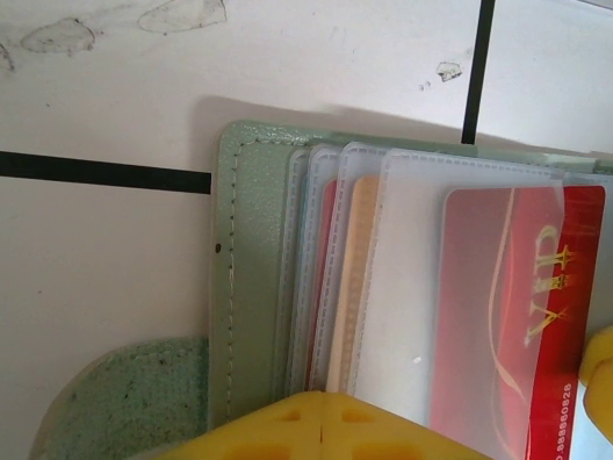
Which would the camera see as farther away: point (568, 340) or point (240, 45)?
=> Point (568, 340).
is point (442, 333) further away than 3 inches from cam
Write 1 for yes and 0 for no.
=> 1
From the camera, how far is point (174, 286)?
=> 3.4 inches.
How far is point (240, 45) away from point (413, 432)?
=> 2.9 inches.
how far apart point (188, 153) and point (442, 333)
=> 2.6 inches.
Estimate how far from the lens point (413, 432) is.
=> 2.8 inches.
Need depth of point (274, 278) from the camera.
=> 3.6 inches.
